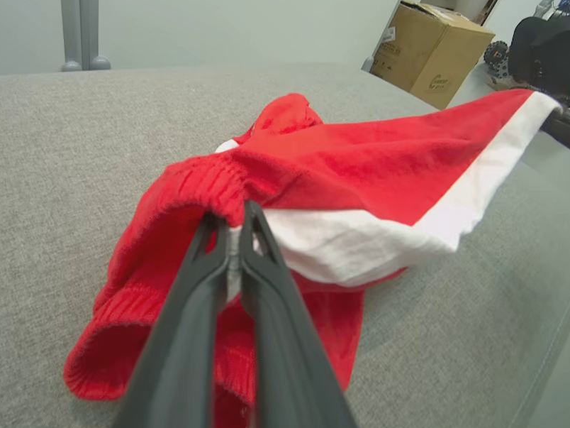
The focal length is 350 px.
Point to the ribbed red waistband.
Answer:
(195, 189)

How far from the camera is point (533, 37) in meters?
2.234

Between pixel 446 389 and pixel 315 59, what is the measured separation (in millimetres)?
1150

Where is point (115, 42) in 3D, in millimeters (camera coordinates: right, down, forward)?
(-373, -383, 713)

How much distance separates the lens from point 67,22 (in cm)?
61.4

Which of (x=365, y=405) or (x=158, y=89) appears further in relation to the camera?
(x=158, y=89)

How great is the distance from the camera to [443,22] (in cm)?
121.1

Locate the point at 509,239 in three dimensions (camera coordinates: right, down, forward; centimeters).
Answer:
(21.1, 2.5, 36.3)

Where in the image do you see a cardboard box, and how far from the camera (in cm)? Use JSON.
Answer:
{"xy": [431, 52], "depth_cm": 126.8}

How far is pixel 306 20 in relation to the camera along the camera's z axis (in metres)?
1.052

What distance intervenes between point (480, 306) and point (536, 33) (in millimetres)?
2603

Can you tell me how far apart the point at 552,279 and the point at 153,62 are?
839 mm

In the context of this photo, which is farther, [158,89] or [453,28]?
[453,28]

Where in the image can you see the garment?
[133,304]

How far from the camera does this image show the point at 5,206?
0.183 m

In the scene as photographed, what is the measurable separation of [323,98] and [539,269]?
30.7cm

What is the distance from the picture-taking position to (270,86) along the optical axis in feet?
1.535

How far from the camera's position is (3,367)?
0.126 meters

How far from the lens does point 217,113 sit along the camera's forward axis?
0.359 meters

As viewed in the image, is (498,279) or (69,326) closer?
(69,326)
